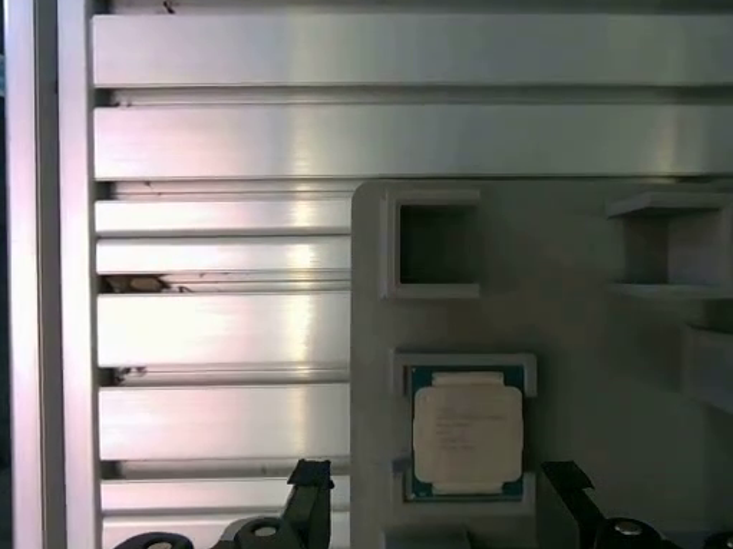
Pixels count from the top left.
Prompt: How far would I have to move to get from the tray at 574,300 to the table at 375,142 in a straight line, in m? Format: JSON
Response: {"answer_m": 0.108}

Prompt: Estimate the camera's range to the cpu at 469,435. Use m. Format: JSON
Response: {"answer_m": 0.223}

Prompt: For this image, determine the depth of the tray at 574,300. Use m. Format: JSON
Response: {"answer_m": 0.236}

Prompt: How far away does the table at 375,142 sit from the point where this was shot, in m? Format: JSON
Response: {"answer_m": 0.243}

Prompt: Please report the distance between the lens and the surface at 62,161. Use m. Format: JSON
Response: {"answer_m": 0.247}

